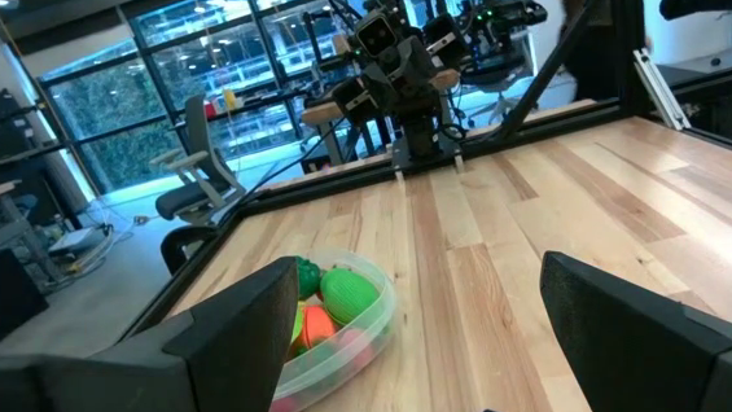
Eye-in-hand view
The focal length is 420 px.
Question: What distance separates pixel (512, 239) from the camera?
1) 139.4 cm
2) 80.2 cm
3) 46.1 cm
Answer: 3

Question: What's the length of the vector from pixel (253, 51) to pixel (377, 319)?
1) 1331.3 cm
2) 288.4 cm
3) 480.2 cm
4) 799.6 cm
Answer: 3

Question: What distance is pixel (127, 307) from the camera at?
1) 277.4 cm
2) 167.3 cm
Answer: 1

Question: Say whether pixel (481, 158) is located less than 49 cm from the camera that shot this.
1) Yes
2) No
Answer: 2

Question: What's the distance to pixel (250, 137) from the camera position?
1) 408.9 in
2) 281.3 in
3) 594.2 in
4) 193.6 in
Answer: 4

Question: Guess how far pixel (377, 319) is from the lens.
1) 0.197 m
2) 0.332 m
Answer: 2

